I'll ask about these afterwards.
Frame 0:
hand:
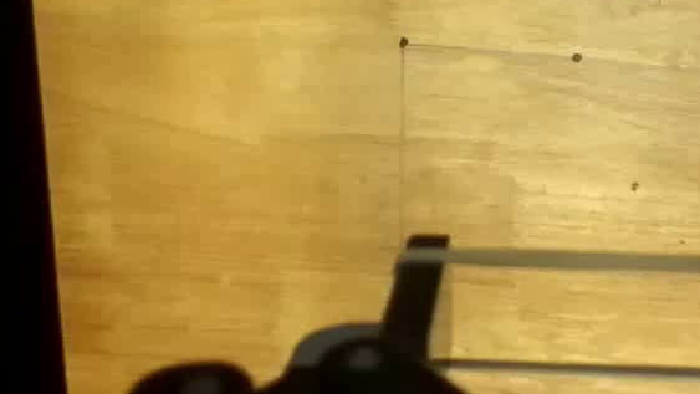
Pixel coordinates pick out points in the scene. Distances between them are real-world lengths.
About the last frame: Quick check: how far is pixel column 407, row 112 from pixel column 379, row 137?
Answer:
Looks like 0.024 m.
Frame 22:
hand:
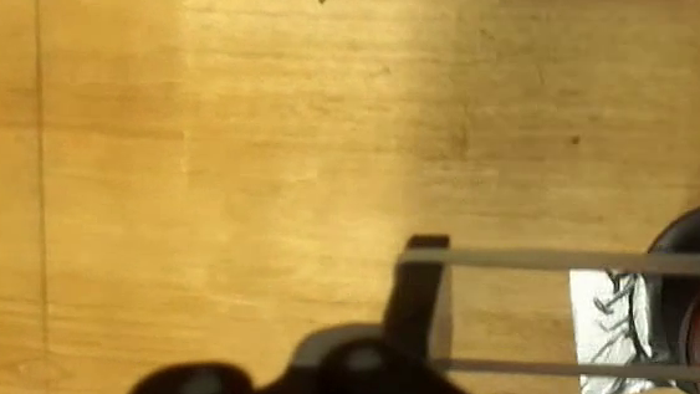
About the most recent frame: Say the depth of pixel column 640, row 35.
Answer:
I'd estimate 0.420 m.
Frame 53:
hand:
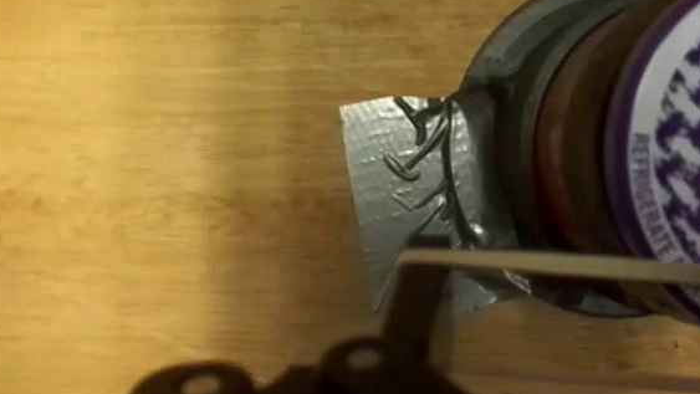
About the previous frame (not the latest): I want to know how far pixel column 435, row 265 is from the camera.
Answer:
Approximately 0.145 m.
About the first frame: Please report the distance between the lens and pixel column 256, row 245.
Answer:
Pixel column 256, row 245 sits about 0.605 m away.
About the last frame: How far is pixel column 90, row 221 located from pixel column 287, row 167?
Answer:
~0.056 m
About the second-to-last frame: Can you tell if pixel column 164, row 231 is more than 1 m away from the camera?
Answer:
No.
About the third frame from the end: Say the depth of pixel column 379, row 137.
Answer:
Maybe 0.558 m.
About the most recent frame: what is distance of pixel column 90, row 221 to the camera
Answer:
Around 0.276 m.
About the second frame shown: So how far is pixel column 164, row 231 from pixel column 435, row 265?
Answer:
About 0.363 m apart.
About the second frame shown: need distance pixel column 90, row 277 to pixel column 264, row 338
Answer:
Best guess: 0.096 m.
